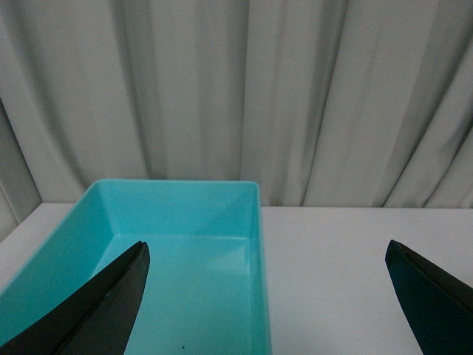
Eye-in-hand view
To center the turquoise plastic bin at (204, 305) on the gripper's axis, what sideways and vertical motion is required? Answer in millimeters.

49 millimetres left; 253 millimetres down

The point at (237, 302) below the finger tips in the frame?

yes

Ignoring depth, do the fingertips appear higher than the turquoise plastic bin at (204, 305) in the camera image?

yes

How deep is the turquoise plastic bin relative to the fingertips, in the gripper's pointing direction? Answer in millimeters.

168 millimetres

